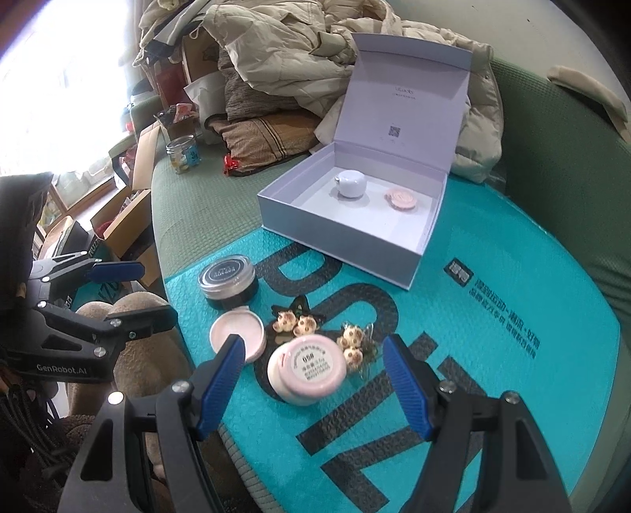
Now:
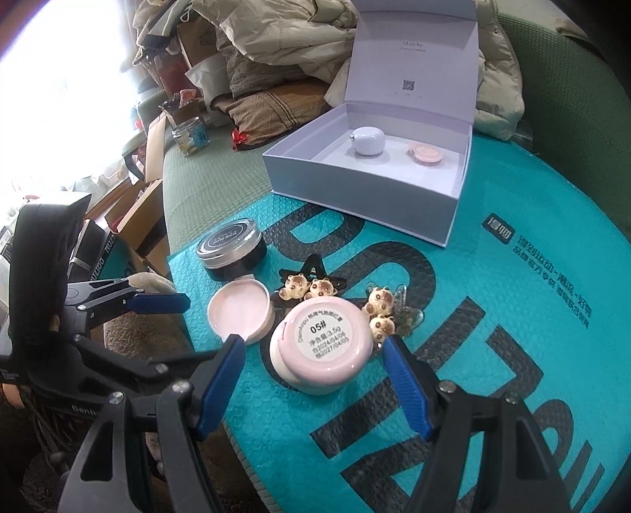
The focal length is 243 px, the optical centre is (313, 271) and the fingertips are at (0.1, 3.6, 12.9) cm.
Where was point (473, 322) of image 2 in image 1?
[427, 353]
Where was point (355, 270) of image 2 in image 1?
[333, 307]
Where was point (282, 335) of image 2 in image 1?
[281, 362]
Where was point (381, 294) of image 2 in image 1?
[353, 331]
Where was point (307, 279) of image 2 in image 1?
[295, 315]
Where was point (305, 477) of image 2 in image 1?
[292, 471]
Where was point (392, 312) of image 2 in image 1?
[361, 345]
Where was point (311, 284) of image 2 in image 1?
[299, 320]
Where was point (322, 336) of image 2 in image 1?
[311, 364]
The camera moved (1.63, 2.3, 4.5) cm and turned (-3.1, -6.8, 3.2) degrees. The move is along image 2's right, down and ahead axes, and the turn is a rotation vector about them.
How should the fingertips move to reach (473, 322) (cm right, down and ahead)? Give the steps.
In image 1: (427, 353)
Lens distortion: too large to triangulate
Estimated depth ≈ 16.5 cm
Right of the camera ≈ 13.1 cm
Down from the camera ≈ 4.2 cm
From the fingertips = (right, down, depth) - fingertips = (13.1, 4.2, 16.5) - (0.1, 3.6, 12.9) = (13.0, 0.6, 3.6) cm
Between the fingers? no
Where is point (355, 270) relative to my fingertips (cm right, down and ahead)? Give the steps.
In image 1: (333, 307)
Lens distortion: small
Corrected for the turn = (333, 307) rotated by (3.1, 6.8, -3.2) degrees = (364, 292)
Shift in y = 292 - 270 = 22 px
Pixels from centre = 292 - 271 = 21 px
Depth = (focal length · move down - pixels from centre · move ahead) / shift = (243 · 2.3 - 21 · 4.5) / 22 = (558.9 - 94.5) / 22 = 464.4 / 22 = 21.1 cm
Right of the camera = (x - centre x) · depth / focal length = (355 - 313) · 21.1 / 243 = 3.6 cm
Down from the camera = (y - centre y) · depth / focal length = (270 - 271) · 21.1 / 243 = -0.1 cm
From the fingertips = (right, down, depth) - fingertips = (3.6, -0.1, 21.1) - (0.1, 3.6, 12.9) = (3.5, -3.7, 8.2) cm
Between the fingers? no
